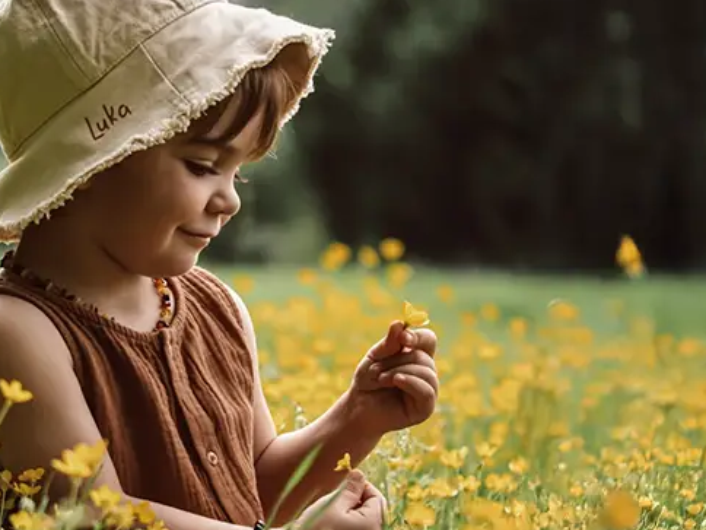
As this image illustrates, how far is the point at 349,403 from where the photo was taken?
3.05m

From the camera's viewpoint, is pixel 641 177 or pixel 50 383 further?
pixel 641 177

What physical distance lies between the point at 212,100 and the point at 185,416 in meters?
0.52

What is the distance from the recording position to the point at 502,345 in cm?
637

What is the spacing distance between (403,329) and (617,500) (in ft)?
3.03

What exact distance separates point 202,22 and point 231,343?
0.60 metres

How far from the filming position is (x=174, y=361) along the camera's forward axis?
2.91 metres

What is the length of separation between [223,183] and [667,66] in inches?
553

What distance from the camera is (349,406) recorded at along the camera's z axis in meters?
3.05

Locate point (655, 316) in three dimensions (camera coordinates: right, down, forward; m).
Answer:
(1.59, 0.27, 9.97)

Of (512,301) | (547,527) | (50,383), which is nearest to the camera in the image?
(50,383)

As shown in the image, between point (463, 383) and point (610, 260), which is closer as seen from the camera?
point (463, 383)

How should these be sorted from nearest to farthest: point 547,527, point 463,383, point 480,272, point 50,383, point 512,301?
point 50,383 → point 547,527 → point 463,383 → point 512,301 → point 480,272

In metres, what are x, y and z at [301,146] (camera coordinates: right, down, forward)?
(-0.49, -1.12, 17.43)

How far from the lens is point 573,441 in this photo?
4500 mm

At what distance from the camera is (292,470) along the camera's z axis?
313 centimetres

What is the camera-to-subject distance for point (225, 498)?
9.60 feet

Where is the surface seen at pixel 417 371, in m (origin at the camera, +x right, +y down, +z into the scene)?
(0.10, 0.17, 2.97)

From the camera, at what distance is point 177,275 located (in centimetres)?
289

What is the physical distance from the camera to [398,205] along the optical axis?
17.1 m

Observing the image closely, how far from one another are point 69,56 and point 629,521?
1199 mm

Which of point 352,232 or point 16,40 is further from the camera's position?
point 352,232

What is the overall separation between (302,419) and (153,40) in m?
0.95
